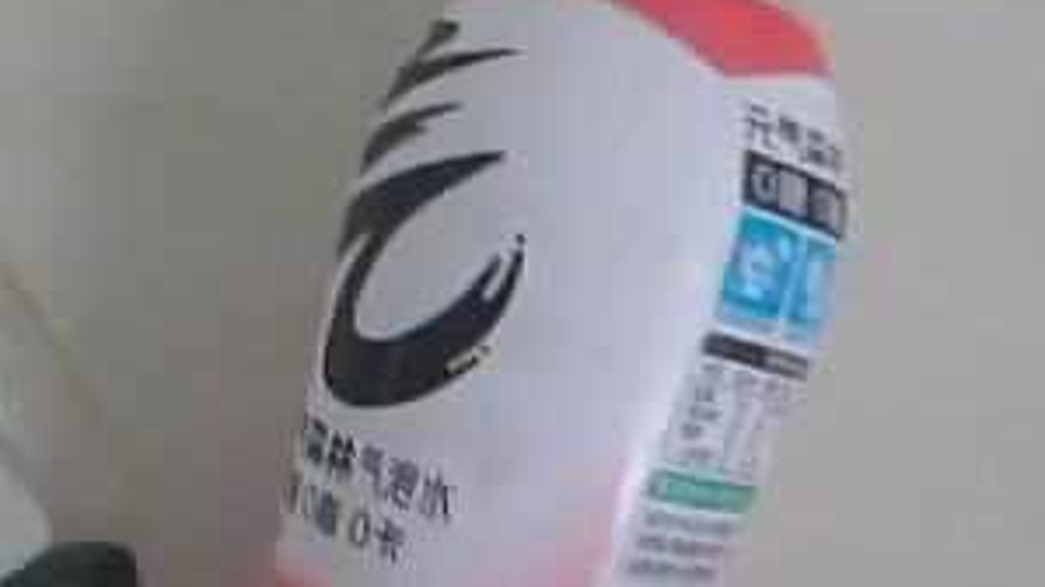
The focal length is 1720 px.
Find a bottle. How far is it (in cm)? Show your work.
Pixel: (592, 228)
Opposite edges: (312, 377), (747, 507)
Span in the image = sqrt((747 - 312)**2 + (507 - 377)**2) = 454 px
Real span ~ 5.8 cm
Distance = focal length * real span / span in the image = 1720 * 5.8 / 454 = 22.0 cm
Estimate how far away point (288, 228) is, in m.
0.270
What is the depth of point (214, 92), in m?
0.271
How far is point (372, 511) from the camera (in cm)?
21.1
